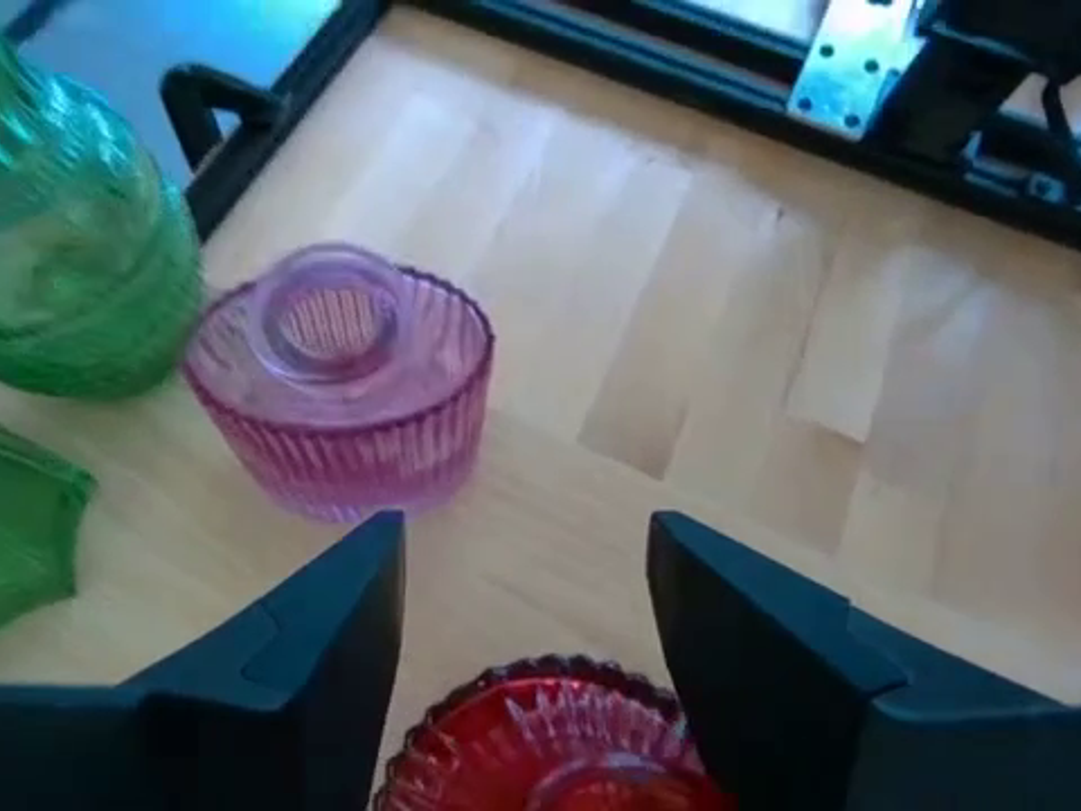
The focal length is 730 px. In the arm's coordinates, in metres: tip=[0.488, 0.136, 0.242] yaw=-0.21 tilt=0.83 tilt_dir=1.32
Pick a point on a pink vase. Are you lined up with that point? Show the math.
Pink vase: pixel (343, 377)
Spot straight below the gripper: (481, 649)
Offset right in the image ≈ -0.031 m
Offset up in the image ≈ 0.038 m
Image right, in the arm's axes = (cos(yaw), sin(yaw)) = (cos(-0.21), sin(-0.21)) = (0.978, -0.208)
Image up, in the arm's axes = (-sin(yaw), cos(yaw)) = (0.208, 0.978)
Move = offset right × image right + offset up × image up = -0.031 × (0.978, -0.208) + 0.038 × (0.208, 0.978) = (-0.022, 0.044) m
Target = tip + move = (0.488, 0.136) + (-0.022, 0.044) = (0.466, 0.180) m
Distance to move = √((-0.022)² + 0.044²) = 0.049 m
Lined up (within 0.02 m)? 0.049 ≥ 0.02, so no
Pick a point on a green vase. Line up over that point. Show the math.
Green vase: pixel (14, 215)
Spot straight below the gripper: (481, 649)
Offset right in the image ≈ -0.101 m
Offset up in the image ≈ 0.071 m
Image right, in the arm's axes = (cos(yaw), sin(yaw)) = (cos(-0.21), sin(-0.21)) = (0.978, -0.208)
Image up, in the arm's axes = (-sin(yaw), cos(yaw)) = (0.208, 0.978)
Move = offset right × image right + offset up × image up = -0.101 × (0.978, -0.208) + 0.071 × (0.208, 0.978) = (-0.084, 0.090) m
Target = tip + move = (0.488, 0.136) + (-0.084, 0.090) = (0.404, 0.226) m
Distance to move = √((-0.084)² + 0.090²) = 0.123 m
Lined up before moving (within 0.02 m)? 0.123 ≥ 0.02, so no
